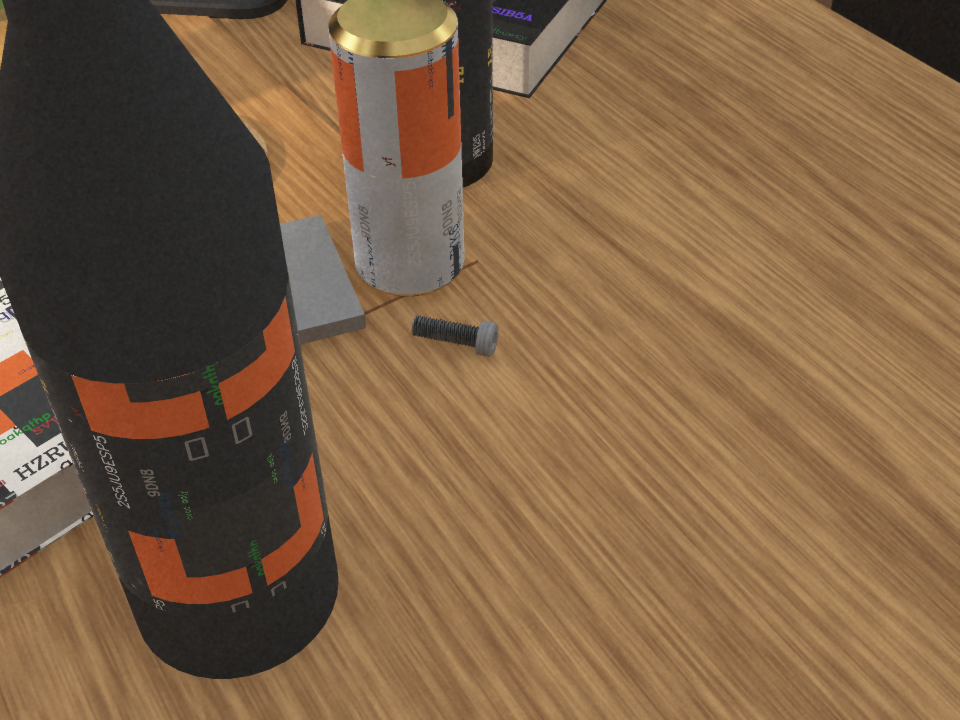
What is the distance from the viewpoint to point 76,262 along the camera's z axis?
0.930ft

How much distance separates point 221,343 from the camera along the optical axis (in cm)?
31.3

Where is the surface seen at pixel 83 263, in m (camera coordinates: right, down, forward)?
(-0.096, -0.023, 0.283)

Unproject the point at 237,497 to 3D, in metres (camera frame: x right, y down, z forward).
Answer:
(-0.073, 0.041, 0.353)

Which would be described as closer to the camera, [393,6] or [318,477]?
[318,477]

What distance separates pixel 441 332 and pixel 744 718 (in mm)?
214

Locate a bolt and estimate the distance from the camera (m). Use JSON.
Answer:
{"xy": [458, 333], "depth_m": 0.525}

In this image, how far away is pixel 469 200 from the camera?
61.3 centimetres

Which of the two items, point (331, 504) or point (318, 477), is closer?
point (318, 477)

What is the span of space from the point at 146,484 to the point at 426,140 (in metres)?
0.214

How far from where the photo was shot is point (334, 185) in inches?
24.42

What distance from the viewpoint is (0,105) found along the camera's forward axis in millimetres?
280

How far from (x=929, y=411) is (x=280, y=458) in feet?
0.957

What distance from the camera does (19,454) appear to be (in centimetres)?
44.5

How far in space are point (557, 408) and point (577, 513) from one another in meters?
0.057

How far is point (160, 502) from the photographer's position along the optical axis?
345 millimetres

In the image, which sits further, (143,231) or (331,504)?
(331,504)

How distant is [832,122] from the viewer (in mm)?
660
